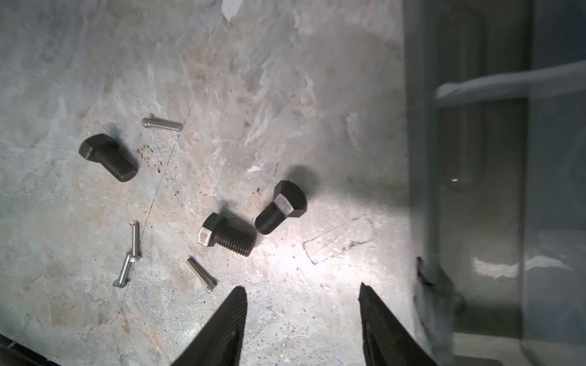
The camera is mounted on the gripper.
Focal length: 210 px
Before approaching the black bolt at <98, 149>, the arm must first move 17.4 cm left and 3.1 cm up.
Horizontally, the thin silver screw at <135, 254> is offset from the gripper to the left.
